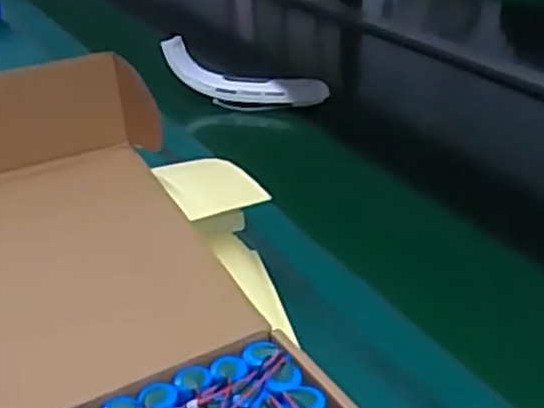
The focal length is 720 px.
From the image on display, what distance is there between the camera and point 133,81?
46.4 centimetres

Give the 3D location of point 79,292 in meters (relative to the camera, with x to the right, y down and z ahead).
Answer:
(-0.119, 0.055, 0.445)

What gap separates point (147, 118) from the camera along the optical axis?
0.475m

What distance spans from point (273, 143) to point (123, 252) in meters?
0.423

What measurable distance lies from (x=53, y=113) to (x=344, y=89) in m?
1.022

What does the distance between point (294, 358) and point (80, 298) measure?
158 millimetres

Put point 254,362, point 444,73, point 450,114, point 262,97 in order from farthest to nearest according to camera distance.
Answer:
point 450,114 > point 444,73 > point 262,97 > point 254,362

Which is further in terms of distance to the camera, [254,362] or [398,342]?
[398,342]

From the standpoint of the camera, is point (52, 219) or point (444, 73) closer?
point (52, 219)

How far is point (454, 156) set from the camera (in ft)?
5.262

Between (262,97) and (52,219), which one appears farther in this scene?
(262,97)

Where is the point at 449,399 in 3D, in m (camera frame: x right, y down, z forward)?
(0.100, 0.110, 0.416)

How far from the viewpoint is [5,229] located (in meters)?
0.447

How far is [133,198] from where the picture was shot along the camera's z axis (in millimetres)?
458

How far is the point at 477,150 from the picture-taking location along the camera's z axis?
155.2 centimetres

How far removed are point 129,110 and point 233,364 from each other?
19.8 cm

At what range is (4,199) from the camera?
0.452 meters

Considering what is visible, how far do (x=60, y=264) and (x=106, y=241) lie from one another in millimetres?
32

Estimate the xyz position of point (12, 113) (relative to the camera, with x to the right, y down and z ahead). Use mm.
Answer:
(-168, -59, 460)

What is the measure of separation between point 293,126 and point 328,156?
6.0cm

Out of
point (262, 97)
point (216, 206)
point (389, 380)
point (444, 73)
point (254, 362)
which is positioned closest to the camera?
point (254, 362)

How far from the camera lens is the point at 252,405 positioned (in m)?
0.334

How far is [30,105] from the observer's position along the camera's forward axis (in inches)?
18.37
